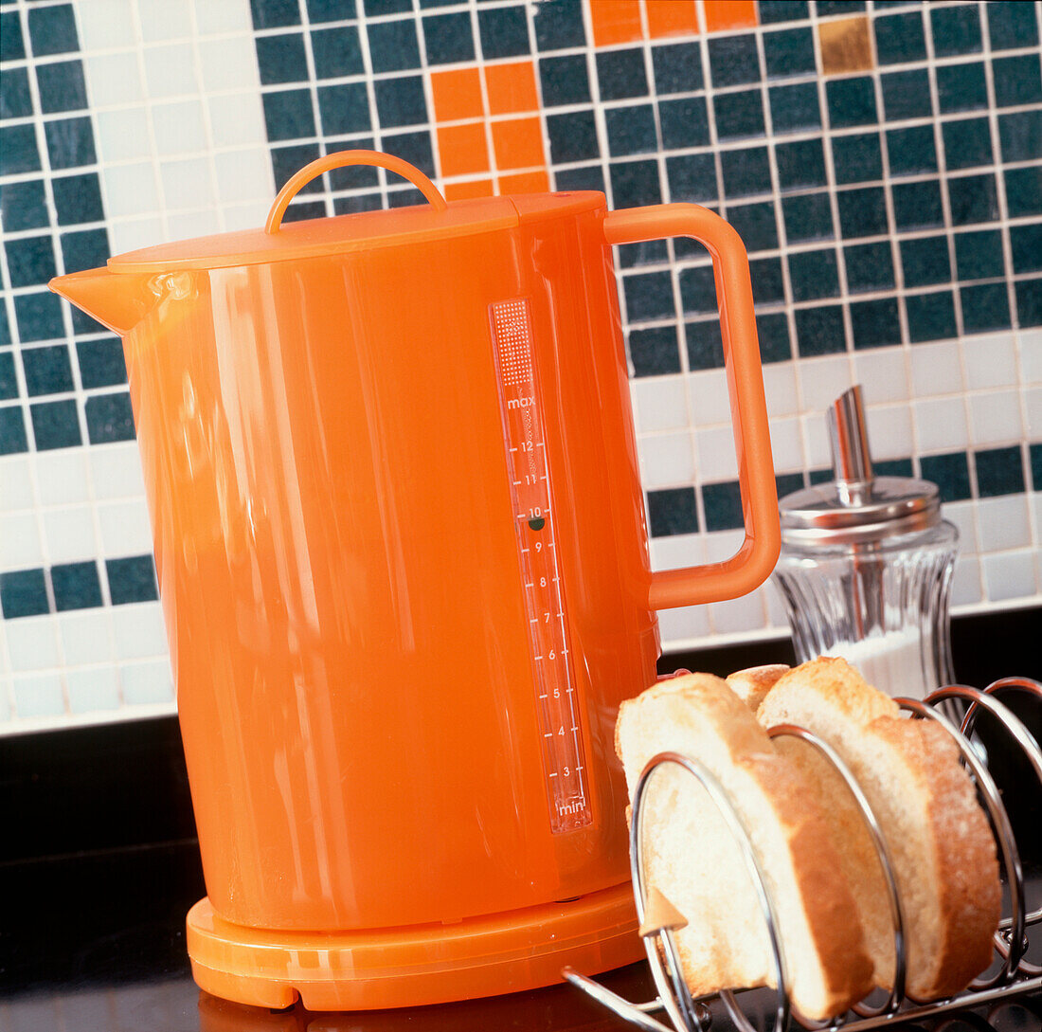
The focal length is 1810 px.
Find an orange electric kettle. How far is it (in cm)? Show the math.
Pixel: (407, 576)
Endpoints: (407, 1002), (414, 170)
Size in pixels = √((414 − 407)² + (1002 − 170)²) = 832 px
True size ≈ 26.0 cm
Depth = focal length × true size / size in pixels = 1810 × 26.0 / 832 = 56.6 cm
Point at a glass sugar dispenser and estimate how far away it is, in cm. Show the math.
Pixel: (869, 567)
Endpoints: (835, 402), (900, 692)
Size in pixels = √((900 − 835)² + (692 − 402)²) = 297 px
True size ≈ 11.9 cm
Depth = focal length × true size / size in pixels = 1810 × 11.9 / 297 = 72.5 cm
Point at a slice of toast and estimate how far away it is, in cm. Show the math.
Pixel: (719, 861)
Endpoints: (656, 686), (825, 1014)
Size in pixels = √((825 − 656)² + (1014 − 686)²) = 369 px
True size ≈ 10.7 cm
Depth = focal length × true size / size in pixels = 1810 × 10.7 / 369 = 52.5 cm
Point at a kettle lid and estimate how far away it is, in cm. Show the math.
Pixel: (350, 226)
Endpoints: (108, 262), (596, 191)
Size in pixels = √((596 − 108)² + (262 − 191)²) = 493 px
True size ≈ 15.3 cm
Depth = focal length × true size / size in pixels = 1810 × 15.3 / 493 = 56.2 cm
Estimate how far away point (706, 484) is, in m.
0.81
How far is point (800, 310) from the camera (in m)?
0.80
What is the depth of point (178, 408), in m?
0.57
